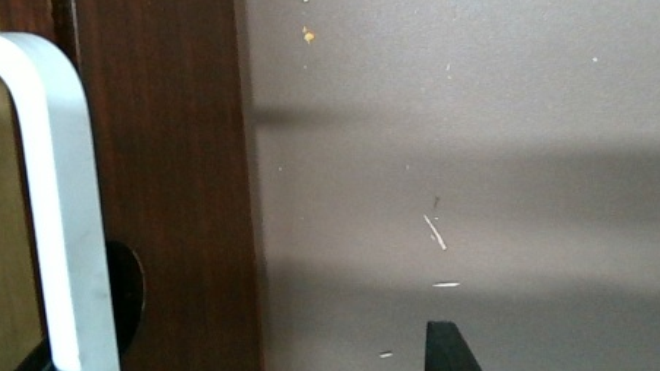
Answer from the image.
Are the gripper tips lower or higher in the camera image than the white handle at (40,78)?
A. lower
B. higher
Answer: A
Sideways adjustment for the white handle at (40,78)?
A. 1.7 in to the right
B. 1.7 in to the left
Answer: B
